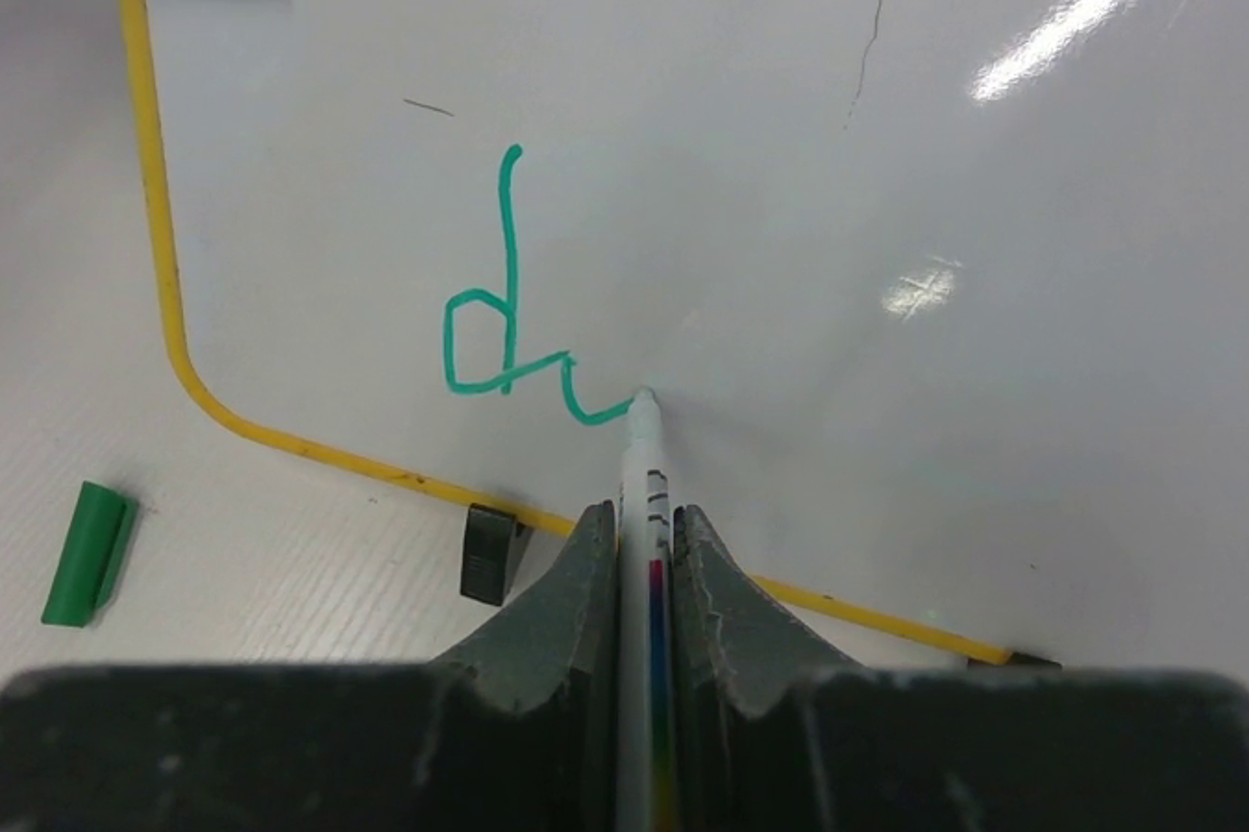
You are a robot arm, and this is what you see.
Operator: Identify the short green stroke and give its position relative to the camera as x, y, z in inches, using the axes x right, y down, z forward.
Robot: (-1.5, -1.3, 8.0)
